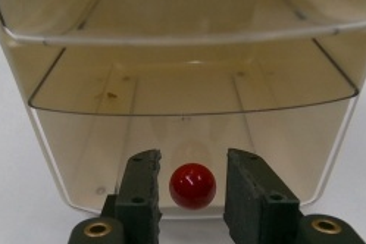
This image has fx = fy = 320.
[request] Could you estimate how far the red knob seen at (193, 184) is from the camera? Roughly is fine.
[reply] Depth: 4 inches.
